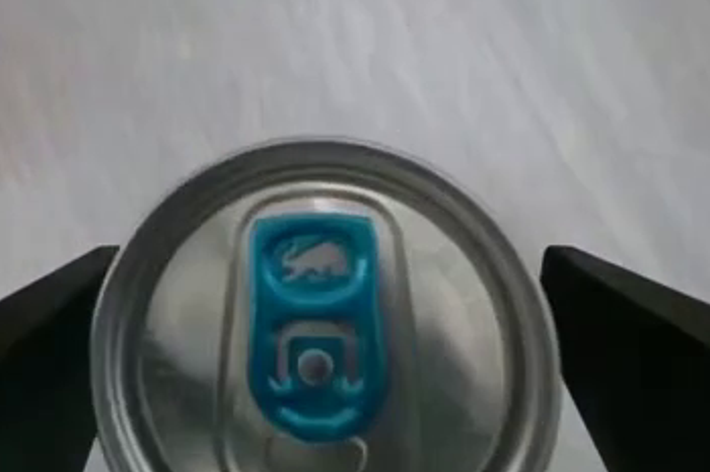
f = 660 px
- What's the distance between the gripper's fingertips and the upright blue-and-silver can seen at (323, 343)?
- approximately 1.3in
